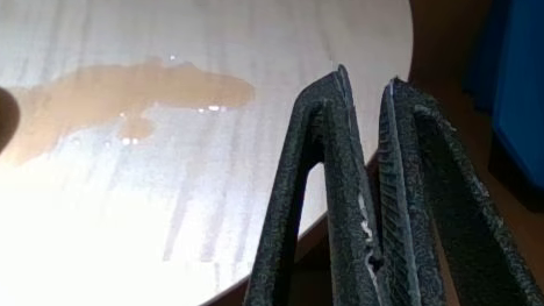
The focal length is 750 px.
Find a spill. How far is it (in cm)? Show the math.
Position in the image: (104, 94)
Endpoints: (19, 119), (249, 84)
Apparent size = sqrt((249 - 19)**2 + (119 - 84)**2) = 233 px
Real size ~ 13.3 cm
Depth = focal length * real size / apparent size = 750 * 13.3 / 233 = 42.8 cm
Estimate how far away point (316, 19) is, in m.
0.50
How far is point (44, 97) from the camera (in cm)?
43.7
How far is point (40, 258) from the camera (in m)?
0.35
